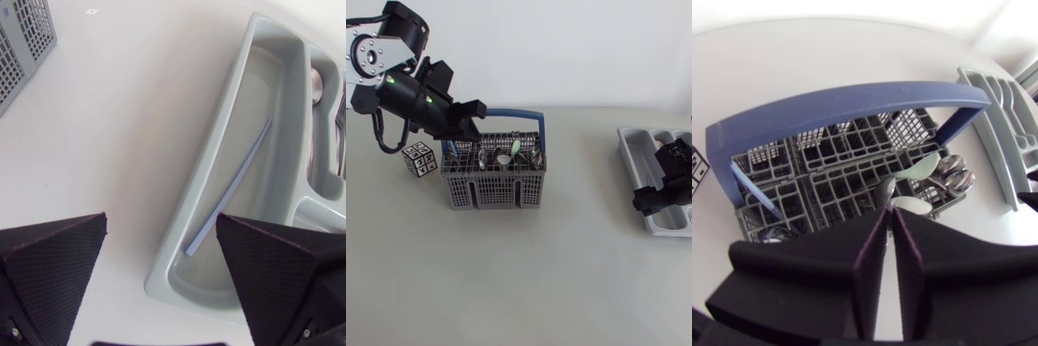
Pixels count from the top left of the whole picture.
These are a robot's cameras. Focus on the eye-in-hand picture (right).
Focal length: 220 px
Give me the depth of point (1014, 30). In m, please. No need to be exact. 0.66
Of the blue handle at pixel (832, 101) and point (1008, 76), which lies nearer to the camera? blue handle at pixel (832, 101)
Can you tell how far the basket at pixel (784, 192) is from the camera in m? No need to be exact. 0.17
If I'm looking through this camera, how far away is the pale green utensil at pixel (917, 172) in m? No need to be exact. 0.18
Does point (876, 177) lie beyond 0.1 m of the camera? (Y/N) Y
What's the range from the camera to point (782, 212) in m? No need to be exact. 0.16
